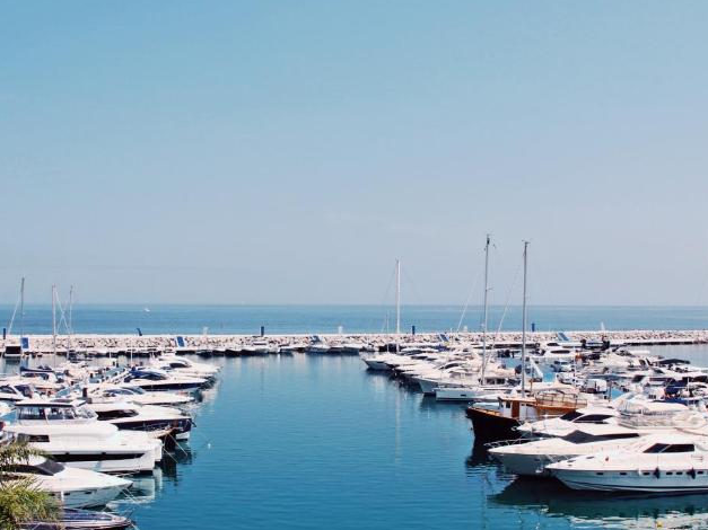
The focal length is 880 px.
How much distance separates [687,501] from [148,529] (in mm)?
21292

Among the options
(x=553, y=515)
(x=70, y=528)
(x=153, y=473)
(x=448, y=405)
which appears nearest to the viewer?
(x=70, y=528)

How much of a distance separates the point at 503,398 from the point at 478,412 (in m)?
6.01

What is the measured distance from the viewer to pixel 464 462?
1702 inches

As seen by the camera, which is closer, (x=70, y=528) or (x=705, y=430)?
(x=70, y=528)

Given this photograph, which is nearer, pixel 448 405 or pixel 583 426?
pixel 583 426

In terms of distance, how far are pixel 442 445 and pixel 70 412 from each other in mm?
19975

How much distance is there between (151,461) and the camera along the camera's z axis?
3923 cm

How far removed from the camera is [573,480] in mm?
36118

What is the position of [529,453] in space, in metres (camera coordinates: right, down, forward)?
(7.71, 8.35, 38.54)

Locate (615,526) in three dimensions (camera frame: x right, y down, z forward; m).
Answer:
(9.54, 9.54, 31.78)

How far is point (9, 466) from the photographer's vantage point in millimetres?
15057

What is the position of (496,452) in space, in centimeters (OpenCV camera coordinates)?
(643, 852, 3951)

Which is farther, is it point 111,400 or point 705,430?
point 111,400

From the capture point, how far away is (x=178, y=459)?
4336cm

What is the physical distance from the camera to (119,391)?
59386 mm

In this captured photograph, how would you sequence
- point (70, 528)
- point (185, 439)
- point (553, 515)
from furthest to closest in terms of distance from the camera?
point (185, 439) → point (553, 515) → point (70, 528)

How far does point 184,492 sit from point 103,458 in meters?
4.92

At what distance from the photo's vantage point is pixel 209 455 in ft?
146

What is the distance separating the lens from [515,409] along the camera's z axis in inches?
1940

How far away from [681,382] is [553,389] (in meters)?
14.1

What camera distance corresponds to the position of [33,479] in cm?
1642

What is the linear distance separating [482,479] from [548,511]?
5.61 meters
